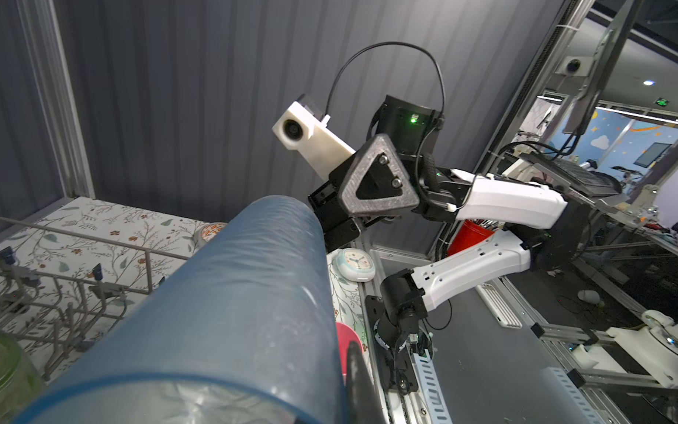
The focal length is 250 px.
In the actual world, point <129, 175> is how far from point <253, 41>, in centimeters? Around 45.1 centimeters.
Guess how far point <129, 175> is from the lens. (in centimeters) Close to 63.7 centimeters.
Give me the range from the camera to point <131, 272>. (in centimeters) Depth: 48.0 centimeters.
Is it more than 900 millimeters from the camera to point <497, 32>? No
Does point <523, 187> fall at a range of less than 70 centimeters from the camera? Yes
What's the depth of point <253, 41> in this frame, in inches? It's about 20.4 inches away.
